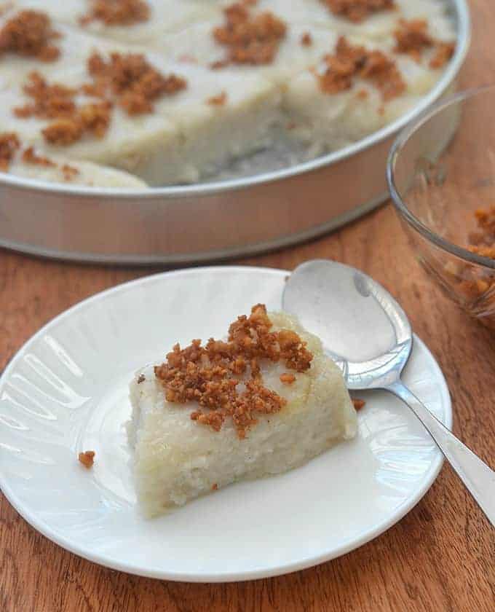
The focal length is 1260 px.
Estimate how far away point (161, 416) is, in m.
0.454
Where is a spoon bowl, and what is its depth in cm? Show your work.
Pixel: (351, 320)
Opposite edges: (300, 265), (399, 377)
Apparent span = √((399 - 300)² + (377 - 265)²) = 149 px
Actual span ≈ 6.2 cm
Distance from the camera = focal length × actual span / apparent span = 1260 × 6.2 / 149 = 52.4 cm
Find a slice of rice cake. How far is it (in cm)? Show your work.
Pixel: (233, 442)
Opposite edges: (135, 462), (338, 370)
Apparent span = √((338 - 135)² + (462 - 370)²) = 223 px
Actual span ≈ 8.1 cm
Distance from the camera = focal length × actual span / apparent span = 1260 × 8.1 / 223 = 45.8 cm
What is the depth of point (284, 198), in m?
0.591
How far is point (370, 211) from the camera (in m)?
0.632
